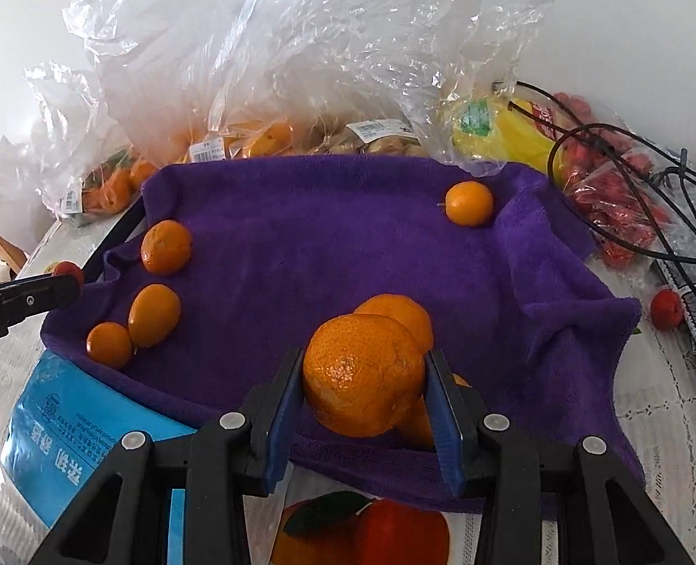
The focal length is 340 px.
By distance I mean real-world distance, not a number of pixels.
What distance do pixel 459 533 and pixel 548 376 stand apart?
8.2 cm

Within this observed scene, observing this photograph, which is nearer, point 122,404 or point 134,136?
point 122,404

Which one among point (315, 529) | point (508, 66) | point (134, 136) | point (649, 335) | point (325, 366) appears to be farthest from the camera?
point (134, 136)

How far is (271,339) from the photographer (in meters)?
0.189

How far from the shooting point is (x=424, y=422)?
0.413 feet

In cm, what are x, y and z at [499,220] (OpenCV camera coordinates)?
(10.0, -4.1, 20.4)

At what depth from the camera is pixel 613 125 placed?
0.219 metres

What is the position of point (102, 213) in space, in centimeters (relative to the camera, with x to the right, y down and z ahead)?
(-29.2, -7.9, 31.6)

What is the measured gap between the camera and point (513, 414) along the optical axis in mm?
138

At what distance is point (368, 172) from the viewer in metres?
0.247

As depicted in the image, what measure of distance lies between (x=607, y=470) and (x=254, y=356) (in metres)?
0.173

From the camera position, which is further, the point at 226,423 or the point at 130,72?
the point at 130,72

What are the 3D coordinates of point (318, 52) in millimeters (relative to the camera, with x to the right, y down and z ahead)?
(-22, -155, 189)

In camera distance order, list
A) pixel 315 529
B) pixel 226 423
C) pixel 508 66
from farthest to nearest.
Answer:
1. pixel 508 66
2. pixel 315 529
3. pixel 226 423

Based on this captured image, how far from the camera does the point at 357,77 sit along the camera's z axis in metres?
0.193

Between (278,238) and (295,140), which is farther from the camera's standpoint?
(295,140)

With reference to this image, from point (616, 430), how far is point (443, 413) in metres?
0.114

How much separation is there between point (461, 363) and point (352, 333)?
0.083 metres

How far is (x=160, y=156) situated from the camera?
0.987ft

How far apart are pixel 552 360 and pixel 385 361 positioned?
0.088 m

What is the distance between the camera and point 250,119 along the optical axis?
0.258 metres

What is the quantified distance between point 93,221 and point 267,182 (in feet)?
0.814

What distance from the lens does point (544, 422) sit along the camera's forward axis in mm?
115
